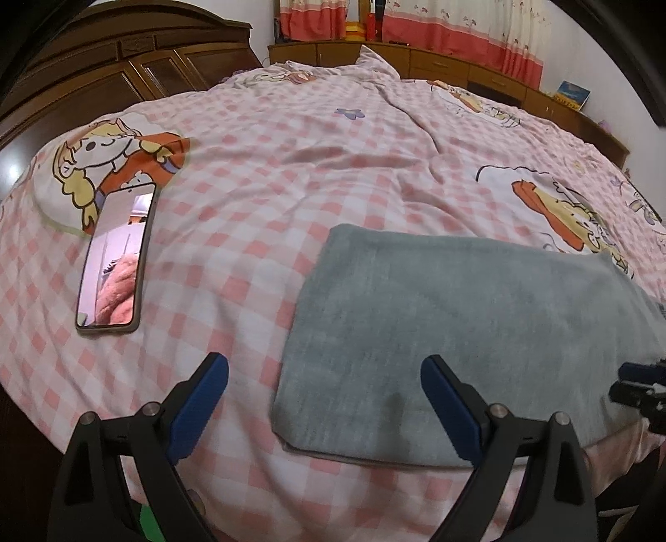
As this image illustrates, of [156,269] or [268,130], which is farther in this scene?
[268,130]

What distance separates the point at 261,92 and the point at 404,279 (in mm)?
560

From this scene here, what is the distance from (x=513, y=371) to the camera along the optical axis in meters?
0.12

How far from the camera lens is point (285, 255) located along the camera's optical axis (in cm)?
15.9

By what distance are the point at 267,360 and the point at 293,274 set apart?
0.05 metres

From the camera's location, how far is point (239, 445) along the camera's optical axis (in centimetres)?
11.3

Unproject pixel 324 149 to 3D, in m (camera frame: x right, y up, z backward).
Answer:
(0.002, 0.171, -0.290)

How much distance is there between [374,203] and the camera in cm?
21.3

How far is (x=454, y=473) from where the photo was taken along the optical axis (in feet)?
0.34

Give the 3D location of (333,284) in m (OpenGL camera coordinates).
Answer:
(0.006, 0.000, -0.147)

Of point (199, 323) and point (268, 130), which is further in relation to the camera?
point (268, 130)

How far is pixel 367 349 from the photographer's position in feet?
0.43

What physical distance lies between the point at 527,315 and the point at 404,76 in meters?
2.24

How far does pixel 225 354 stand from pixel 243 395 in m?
0.03

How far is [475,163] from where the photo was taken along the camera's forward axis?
322 millimetres

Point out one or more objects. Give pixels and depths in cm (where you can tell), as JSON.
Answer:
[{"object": "brown case", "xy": [114, 259], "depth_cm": 17.6}, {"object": "dark carved wooden wardrobe", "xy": [124, 62]}, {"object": "printed blonde cartoon girl", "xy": [96, 166]}, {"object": "blue book", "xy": [574, 93]}, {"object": "pink-and-white checked bedsheet", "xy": [266, 200], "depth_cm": 22.1}, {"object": "pants", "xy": [470, 329], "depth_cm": 13.4}]

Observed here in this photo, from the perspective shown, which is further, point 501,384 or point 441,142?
point 441,142

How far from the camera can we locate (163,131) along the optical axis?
0.961 feet
